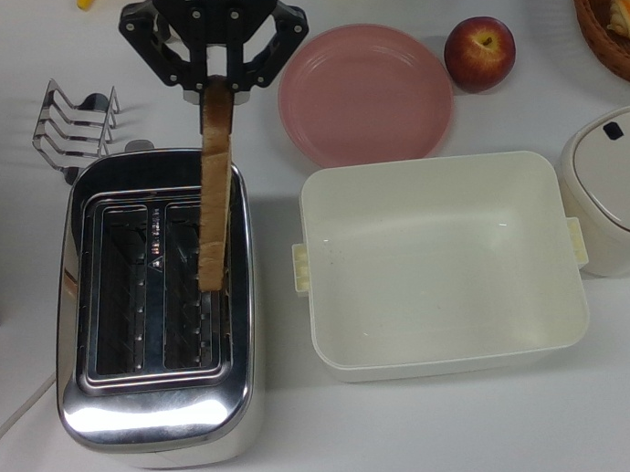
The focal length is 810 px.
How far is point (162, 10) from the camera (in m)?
0.545
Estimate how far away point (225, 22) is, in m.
0.555
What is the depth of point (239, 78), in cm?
58.0
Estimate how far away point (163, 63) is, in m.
0.565
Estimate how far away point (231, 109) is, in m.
0.596
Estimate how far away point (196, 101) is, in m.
0.592
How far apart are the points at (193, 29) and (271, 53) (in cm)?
5.8
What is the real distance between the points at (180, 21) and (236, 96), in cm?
7.2
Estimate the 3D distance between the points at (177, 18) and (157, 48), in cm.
2.7
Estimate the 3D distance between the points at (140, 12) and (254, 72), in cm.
8.9
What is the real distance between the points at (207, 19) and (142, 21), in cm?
4.4
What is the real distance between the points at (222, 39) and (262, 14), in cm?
3.4
